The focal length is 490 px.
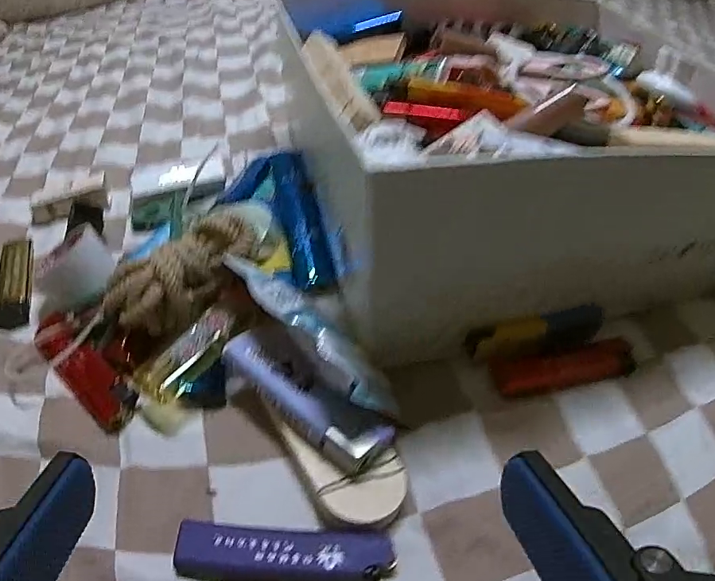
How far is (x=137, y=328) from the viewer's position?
225 mm

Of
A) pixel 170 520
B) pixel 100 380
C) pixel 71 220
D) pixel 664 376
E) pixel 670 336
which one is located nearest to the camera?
pixel 170 520

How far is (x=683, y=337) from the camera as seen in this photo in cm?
24.0

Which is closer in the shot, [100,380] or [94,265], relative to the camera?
[100,380]

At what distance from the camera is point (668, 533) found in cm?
16.0

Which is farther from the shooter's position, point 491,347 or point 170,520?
point 491,347

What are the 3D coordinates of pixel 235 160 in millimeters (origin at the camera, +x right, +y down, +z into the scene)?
(-92, -102, 362)

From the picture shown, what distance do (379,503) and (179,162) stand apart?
301 mm

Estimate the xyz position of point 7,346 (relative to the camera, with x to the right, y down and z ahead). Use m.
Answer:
(-0.187, 0.028, 0.212)

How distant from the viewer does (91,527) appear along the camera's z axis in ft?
0.51

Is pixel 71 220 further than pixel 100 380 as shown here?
Yes

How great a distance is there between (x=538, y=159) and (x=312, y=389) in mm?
121

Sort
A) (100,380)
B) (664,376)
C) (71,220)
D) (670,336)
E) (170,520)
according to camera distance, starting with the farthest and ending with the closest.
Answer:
(71,220) > (670,336) > (664,376) > (100,380) > (170,520)

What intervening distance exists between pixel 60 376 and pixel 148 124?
28.4 centimetres

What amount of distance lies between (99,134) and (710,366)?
506 mm

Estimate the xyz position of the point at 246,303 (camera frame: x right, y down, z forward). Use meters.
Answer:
(-0.052, 0.006, 0.224)

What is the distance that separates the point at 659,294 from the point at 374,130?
0.616 ft

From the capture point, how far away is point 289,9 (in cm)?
32.6

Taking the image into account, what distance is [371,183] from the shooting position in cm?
15.1

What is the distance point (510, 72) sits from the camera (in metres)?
0.27

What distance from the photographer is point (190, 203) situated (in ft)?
1.02

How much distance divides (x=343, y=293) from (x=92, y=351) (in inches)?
5.04

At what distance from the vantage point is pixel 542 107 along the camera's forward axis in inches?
8.15
